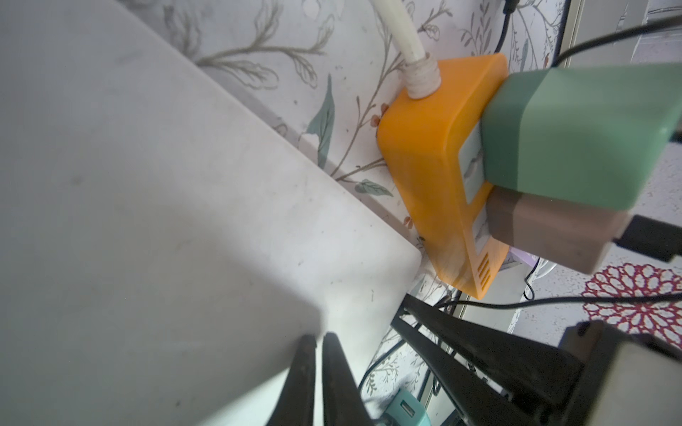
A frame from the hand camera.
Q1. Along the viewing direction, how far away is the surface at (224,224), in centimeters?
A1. 6.4 cm

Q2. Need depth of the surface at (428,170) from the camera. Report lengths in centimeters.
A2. 9.6 cm

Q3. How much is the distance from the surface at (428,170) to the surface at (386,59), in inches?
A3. 1.7 in

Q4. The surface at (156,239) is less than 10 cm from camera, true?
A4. yes

